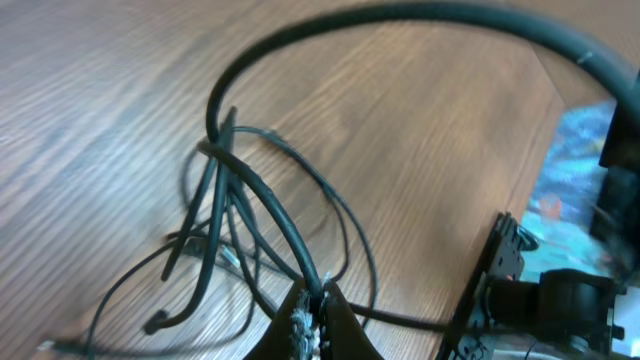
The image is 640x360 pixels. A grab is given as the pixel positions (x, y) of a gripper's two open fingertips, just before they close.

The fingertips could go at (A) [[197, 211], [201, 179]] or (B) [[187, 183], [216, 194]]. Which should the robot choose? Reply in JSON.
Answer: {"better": "B", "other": "too_narrow"}

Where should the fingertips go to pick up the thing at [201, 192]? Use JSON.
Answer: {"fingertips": [[183, 188], [215, 201]]}

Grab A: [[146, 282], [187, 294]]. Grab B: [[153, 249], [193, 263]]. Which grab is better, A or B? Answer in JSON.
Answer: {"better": "B", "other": "misses"}

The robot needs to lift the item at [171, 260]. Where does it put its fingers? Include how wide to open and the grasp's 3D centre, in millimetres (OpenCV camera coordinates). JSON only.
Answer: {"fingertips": [[156, 251], [190, 262]], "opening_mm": 31, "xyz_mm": [-133, 69, 292]}

